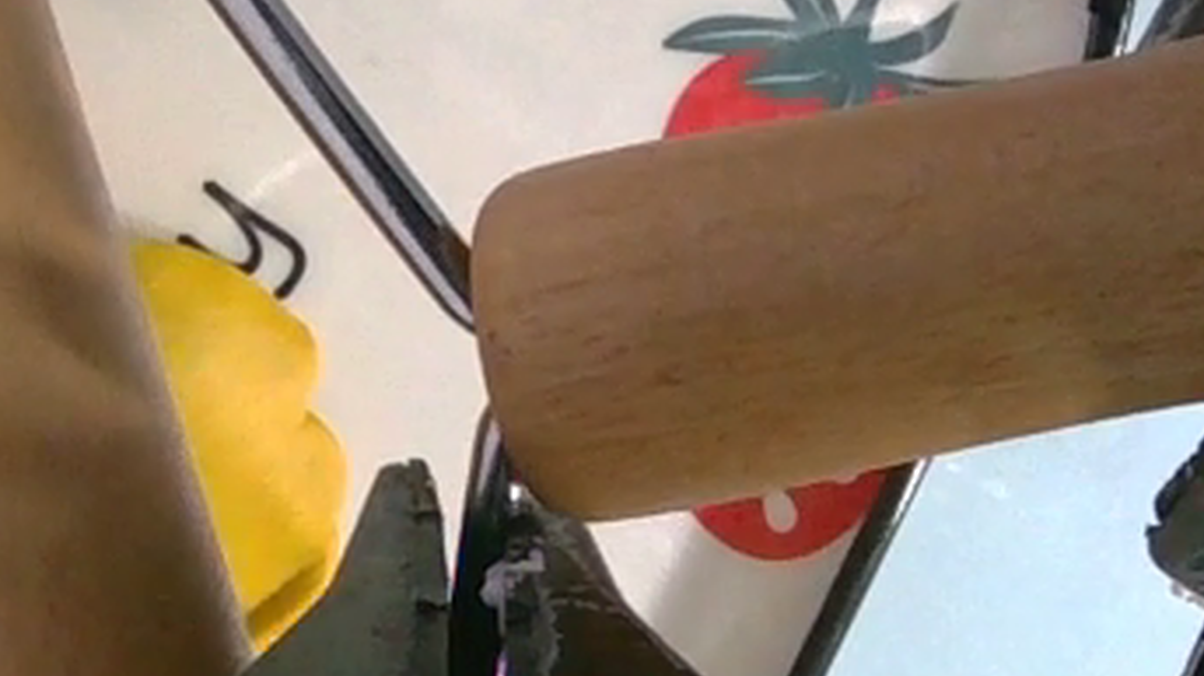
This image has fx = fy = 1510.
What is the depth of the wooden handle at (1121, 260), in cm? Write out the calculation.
Actual size ≈ 2.4 cm
Opposite edges: (1079, 66), (1153, 405)
Size in pixels = √((1153 − 1079)² + (405 − 66)²) = 347 px
Distance from the camera = focal length × actual size ÷ size in pixels = 1510 × 2.4 ÷ 347 = 10.4 cm
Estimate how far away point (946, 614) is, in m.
0.252
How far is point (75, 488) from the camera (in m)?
0.117
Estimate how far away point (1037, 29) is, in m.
0.229
